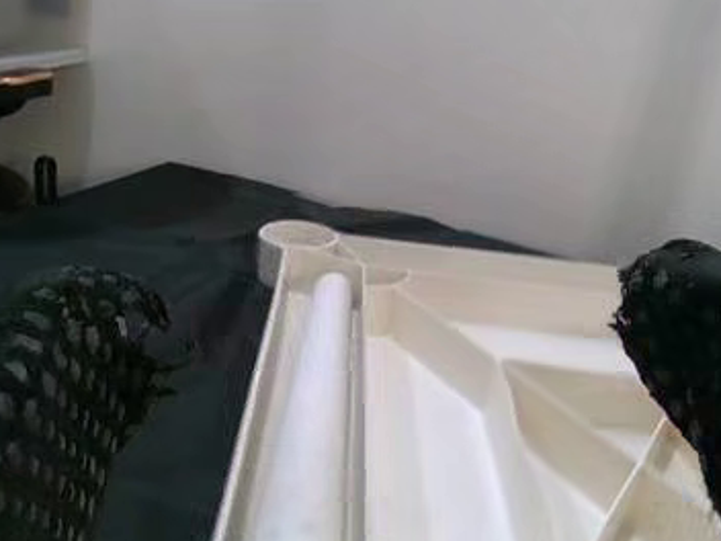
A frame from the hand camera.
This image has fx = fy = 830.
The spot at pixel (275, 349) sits 36.4 centimeters from the camera.
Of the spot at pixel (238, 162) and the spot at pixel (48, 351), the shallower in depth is the spot at pixel (48, 351).
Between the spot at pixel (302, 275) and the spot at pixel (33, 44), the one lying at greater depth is the spot at pixel (33, 44).
